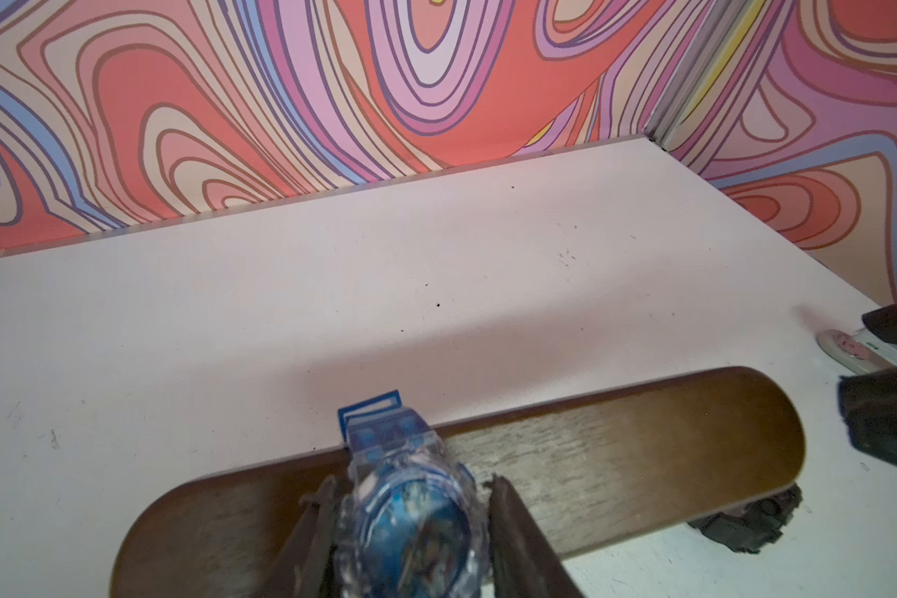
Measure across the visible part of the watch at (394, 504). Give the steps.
Actual size ≈ 3.4 cm
Edges: (342, 504), (482, 504)
Size in pixels = 482 − 342 = 140 px
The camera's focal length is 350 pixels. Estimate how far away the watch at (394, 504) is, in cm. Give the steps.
Depth = focal length × actual size / size in pixels = 350 × 3.4 / 140 = 8.5 cm
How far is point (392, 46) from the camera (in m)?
0.407
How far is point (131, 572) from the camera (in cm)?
9.8
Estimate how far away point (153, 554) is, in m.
0.100
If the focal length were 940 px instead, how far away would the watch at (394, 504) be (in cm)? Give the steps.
Depth = focal length × actual size / size in pixels = 940 × 3.4 / 140 = 22.8 cm
